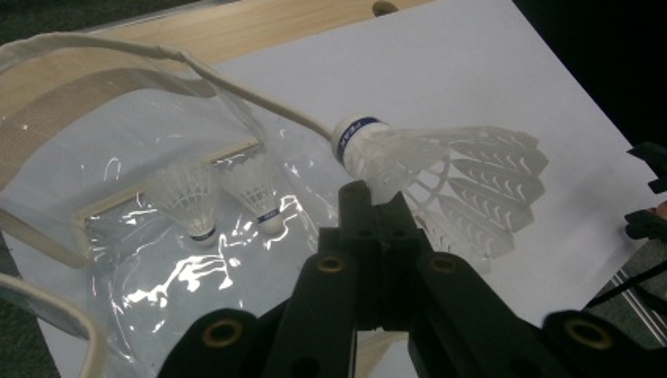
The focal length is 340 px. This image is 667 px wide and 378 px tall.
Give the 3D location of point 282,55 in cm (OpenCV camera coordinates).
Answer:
(-6.8, -17.5, 44.8)

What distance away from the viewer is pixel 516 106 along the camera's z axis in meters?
0.534

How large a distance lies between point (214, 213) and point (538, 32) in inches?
25.47

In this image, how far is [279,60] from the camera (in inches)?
17.52

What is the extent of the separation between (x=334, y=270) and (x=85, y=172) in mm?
365

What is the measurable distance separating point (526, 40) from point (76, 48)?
2.128 feet

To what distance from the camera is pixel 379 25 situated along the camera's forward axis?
1.684 ft

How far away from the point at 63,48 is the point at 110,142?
0.540 ft

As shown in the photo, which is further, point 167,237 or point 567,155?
point 567,155

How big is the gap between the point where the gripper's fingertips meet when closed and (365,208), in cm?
1.7

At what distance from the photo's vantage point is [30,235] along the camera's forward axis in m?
0.235

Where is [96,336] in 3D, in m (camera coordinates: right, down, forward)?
(-0.100, 0.062, 0.142)

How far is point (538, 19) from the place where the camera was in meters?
0.625

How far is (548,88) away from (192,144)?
0.560m

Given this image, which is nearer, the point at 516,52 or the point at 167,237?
the point at 167,237

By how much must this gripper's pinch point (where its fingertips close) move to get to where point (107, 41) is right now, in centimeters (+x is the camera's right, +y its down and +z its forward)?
(-14.6, -9.6, 9.1)

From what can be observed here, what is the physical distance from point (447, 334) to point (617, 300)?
5.665 ft

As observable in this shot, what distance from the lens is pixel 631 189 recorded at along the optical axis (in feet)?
1.745

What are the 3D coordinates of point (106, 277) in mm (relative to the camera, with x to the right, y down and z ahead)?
(-210, 81, 312)

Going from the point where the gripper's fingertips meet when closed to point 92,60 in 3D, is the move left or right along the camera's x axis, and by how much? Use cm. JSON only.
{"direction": "left", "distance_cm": 17.2}

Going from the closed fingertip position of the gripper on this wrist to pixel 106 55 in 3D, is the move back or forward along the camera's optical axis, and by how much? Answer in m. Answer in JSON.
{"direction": "forward", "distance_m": 0.113}

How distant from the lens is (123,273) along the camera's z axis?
317 mm

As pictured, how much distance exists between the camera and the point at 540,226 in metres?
0.467

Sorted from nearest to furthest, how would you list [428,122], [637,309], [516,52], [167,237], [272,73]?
[167,237], [272,73], [428,122], [516,52], [637,309]

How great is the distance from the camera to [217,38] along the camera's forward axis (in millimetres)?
454

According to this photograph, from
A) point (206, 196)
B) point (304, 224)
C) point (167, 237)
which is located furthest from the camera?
point (304, 224)

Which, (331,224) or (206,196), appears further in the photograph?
(331,224)
